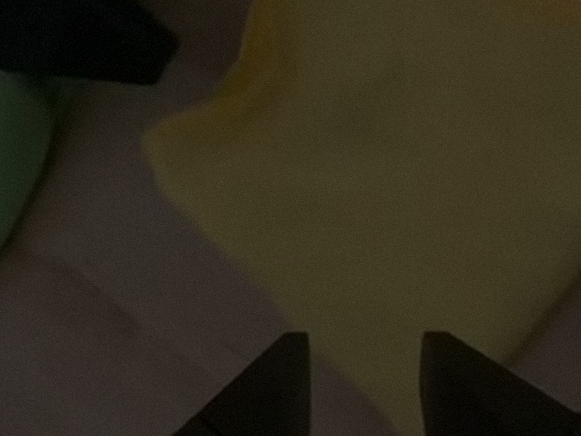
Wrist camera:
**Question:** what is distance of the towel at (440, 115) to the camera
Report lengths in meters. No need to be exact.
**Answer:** 0.23

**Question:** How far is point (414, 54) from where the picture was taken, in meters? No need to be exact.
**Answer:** 0.24

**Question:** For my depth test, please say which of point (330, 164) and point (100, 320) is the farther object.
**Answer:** point (100, 320)

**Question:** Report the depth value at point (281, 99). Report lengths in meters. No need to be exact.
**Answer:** 0.26

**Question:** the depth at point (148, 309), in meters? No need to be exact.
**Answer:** 0.29

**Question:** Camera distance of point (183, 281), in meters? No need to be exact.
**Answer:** 0.28

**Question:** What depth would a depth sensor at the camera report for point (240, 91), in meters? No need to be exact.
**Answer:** 0.26

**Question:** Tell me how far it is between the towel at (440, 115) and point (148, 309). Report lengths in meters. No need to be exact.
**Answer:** 0.15

